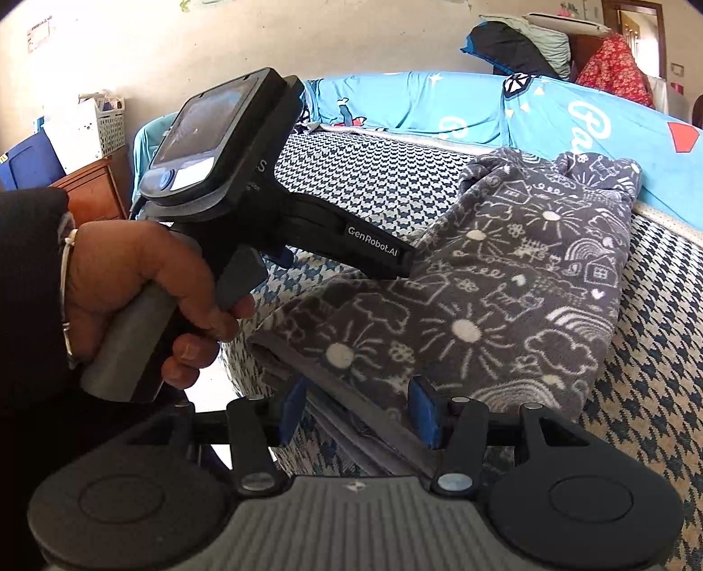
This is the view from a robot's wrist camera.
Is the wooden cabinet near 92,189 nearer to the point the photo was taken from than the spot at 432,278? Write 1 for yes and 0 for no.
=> 0
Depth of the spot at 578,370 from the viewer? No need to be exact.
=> Approximately 14cm.
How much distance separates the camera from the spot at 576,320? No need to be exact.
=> Approximately 17cm.
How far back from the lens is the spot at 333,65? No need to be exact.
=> Approximately 132cm.
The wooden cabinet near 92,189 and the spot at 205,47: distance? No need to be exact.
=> Approximately 77cm.
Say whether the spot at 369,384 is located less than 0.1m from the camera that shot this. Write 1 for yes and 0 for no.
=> 0
